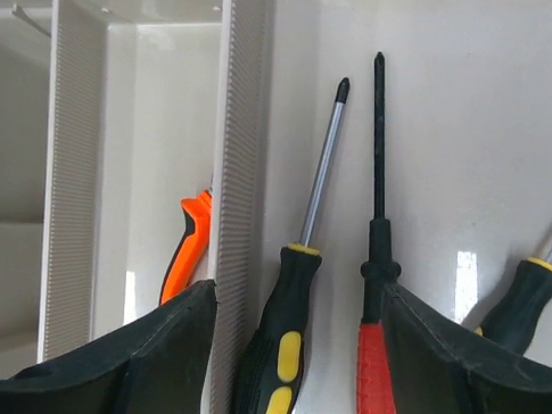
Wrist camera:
How far is it from the point at [233, 155] over to the point at [550, 51], in millimeters? Answer in JSON.
Answer:
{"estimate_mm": 133}
Tell me how far it is between the point at [550, 191] and the point at [430, 6]. In millimeters, please. Answer in JSON.
Answer:
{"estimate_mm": 90}
Can you estimate how far the point at [23, 151] is from the point at [322, 176], in millimeters? Answer in JSON.
Answer:
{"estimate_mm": 322}
Work out how far the point at [23, 151] is from the camera's viewpoint. In millimeters, please. Answer in JSON.
Answer:
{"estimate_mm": 403}
Work out how far the point at [430, 6] is from the camera's viewpoint. In millimeters, please. Answer in JSON.
Answer:
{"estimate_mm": 186}
At what distance from the camera does the point at [550, 51] appear, in millimeters? Answer in JSON.
Answer:
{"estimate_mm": 176}
